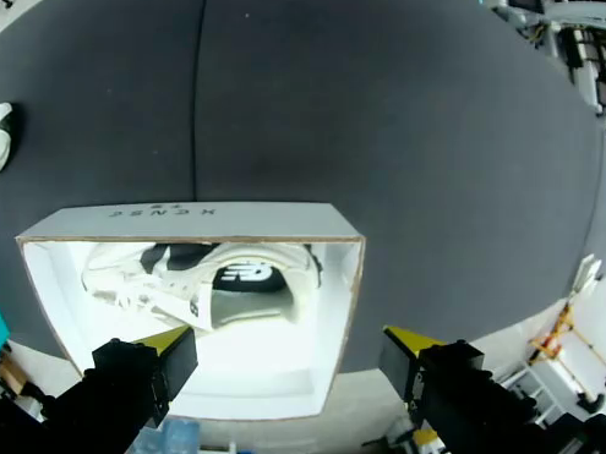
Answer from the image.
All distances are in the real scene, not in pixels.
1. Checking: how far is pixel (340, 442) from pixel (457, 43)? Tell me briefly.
It comes to 3241 mm.
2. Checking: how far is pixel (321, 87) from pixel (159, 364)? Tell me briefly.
It comes to 282 mm.
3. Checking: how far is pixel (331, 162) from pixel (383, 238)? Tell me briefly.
It comes to 124 mm.
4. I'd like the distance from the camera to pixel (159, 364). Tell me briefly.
It's roughly 64 mm from the lens.
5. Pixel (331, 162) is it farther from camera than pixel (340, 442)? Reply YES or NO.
NO
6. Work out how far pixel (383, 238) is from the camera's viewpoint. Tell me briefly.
331 mm or so.
